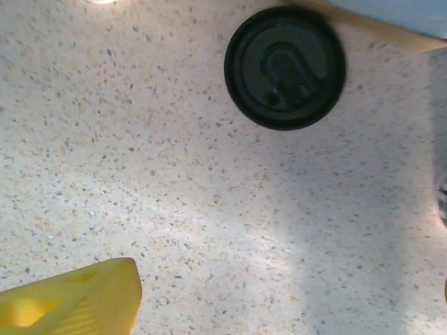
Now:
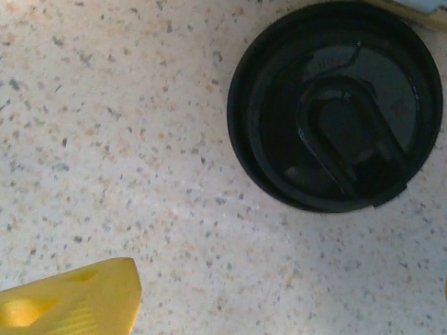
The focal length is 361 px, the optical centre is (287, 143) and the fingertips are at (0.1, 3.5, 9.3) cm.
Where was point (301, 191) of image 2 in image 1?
[264, 108]
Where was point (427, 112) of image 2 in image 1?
[333, 61]
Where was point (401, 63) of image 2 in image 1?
[315, 34]
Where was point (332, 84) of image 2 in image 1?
[278, 46]
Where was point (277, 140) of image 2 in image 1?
[250, 77]
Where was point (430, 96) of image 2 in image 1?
[334, 51]
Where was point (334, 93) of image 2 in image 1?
[279, 50]
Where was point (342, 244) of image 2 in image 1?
[294, 156]
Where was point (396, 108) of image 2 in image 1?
[314, 58]
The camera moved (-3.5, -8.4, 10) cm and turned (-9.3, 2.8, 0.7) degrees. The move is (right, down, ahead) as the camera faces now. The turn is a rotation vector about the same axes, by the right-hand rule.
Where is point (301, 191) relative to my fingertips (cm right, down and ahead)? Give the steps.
In image 1: (264, 108)
Lens distortion: small
Without the rotation = (264, 108) rotated by (9.3, -2.8, -0.7) degrees = (244, 47)
Shift in y = 47 - 191 = -144 px
Pixels from centre = 47 - 143 = -96 px
Depth = (focal length · move down - pixels from centre · move ahead) / shift = (361 · (-8.4) - (-96) · 10) / (-144) = (-3032.4 - (-960)) / (-144) = -2072.4 / (-144) = 14.4 cm
Right of the camera = (x - centre x) · depth / focal length = (301 - 287) · 14.4 / 361 = 0.6 cm
Down from the camera = (y - centre y) · depth / focal length = (191 - 143) · 14.4 / 361 = 1.9 cm
From the fingertips = (right, down, depth) - fingertips = (0.6, 1.9, 14.4) - (0.1, 3.5, 9.3) = (0.5, -1.6, 5.1) cm
Between the fingers? no
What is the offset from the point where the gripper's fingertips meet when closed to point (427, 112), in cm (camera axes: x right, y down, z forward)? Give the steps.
In image 1: (333, 61)
Lens distortion: small
Without the rotation = (333, 61) rotated by (9.3, -2.8, -0.7) degrees = (316, -3)
Shift in y = -3 - 112 = -115 px
Pixels from centre = -3 - 143 = -146 px
Depth = (focal length · move down - pixels from centre · move ahead) / shift = (361 · (-8.4) - (-146) · 10) / (-115) = (-3032.4 - (-1460)) / (-115) = -1572.4 / (-115) = 13.7 cm
Right of the camera = (x - centre x) · depth / focal length = (427 - 287) · 13.7 / 361 = 5.3 cm
Down from the camera = (y - centre y) · depth / focal length = (112 - 143) · 13.7 / 361 = -1.2 cm
From the fingertips = (right, down, depth) - fingertips = (5.3, -1.2, 13.7) - (0.1, 3.5, 9.3) = (5.2, -4.7, 4.4) cm
Between the fingers? no
